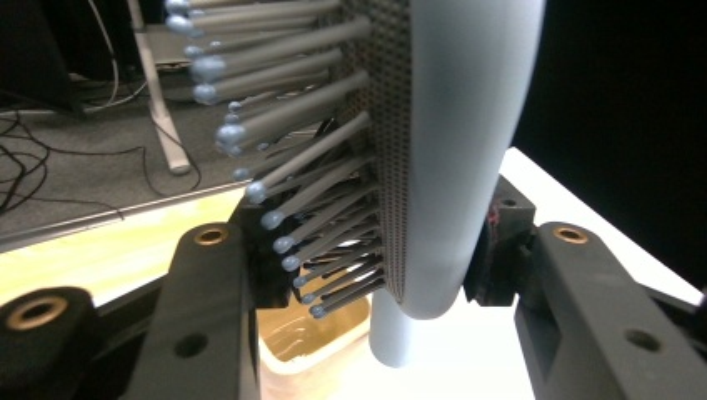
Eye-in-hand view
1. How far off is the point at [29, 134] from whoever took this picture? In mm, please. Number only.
1353
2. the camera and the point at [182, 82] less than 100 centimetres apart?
nope
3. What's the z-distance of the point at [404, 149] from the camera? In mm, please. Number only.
63
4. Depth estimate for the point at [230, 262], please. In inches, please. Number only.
2.8
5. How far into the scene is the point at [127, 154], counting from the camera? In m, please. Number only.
1.362
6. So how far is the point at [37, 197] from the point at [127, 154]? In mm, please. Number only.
308
